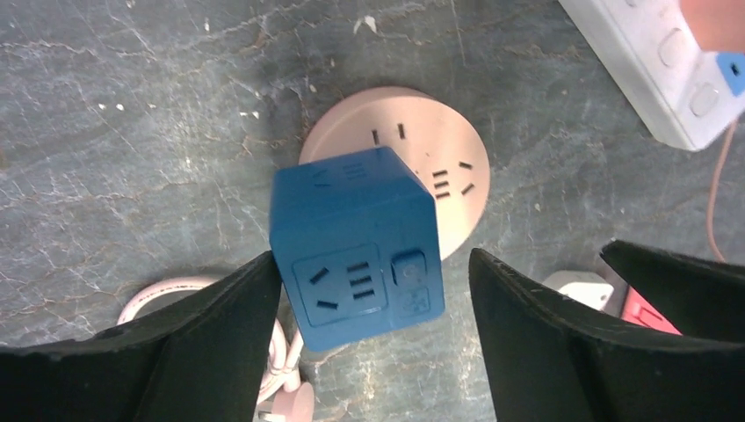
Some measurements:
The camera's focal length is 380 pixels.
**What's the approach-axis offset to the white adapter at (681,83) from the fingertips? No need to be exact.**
10 cm along the approach axis.

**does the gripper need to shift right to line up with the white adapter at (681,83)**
yep

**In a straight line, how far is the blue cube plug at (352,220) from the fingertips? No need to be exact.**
Roughly 3 cm.

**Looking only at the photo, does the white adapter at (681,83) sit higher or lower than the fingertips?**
In the photo, the white adapter at (681,83) appears higher than the fingertips.

